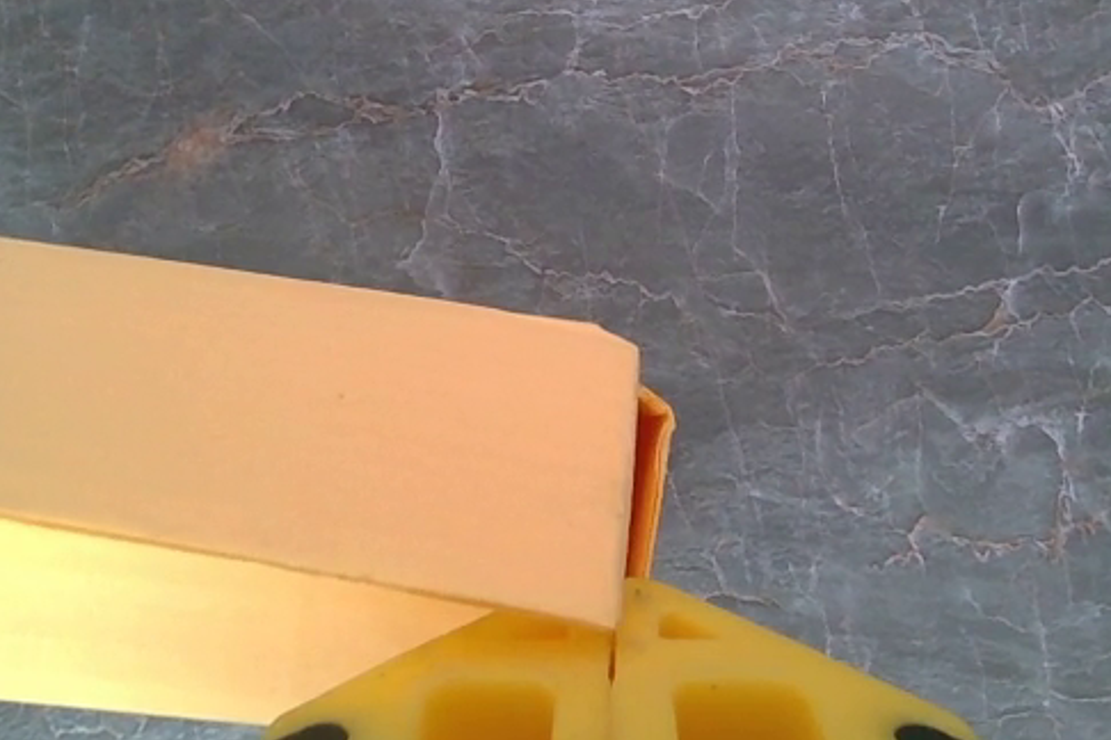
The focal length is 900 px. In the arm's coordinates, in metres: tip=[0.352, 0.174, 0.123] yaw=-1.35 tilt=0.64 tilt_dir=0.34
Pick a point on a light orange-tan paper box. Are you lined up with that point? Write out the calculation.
Light orange-tan paper box: pixel (179, 489)
Spot straight below the gripper: (662, 532)
Gap right in the image ~ -0.042 m
Gap up in the image ~ 0.014 m
Image right, in the arm's axes = (cos(yaw), sin(yaw)) = (cos(-1.35), sin(-1.35)) = (0.219, -0.976)
Image up, in the arm's axes = (-sin(yaw), cos(yaw)) = (0.976, 0.219)
Move = gap right * image right + gap up * image up = -0.042 * (0.219, -0.976) + 0.014 * (0.976, 0.219) = (0.004, 0.044) m
Target = tip + move = (0.352, 0.174) + (0.004, 0.044) = (0.356, 0.218) m
Distance to move = sqrt(0.004**2 + 0.044**2) = 0.044 m
Lined up (within 0.02 m)? 0.044 >= 0.02, so no
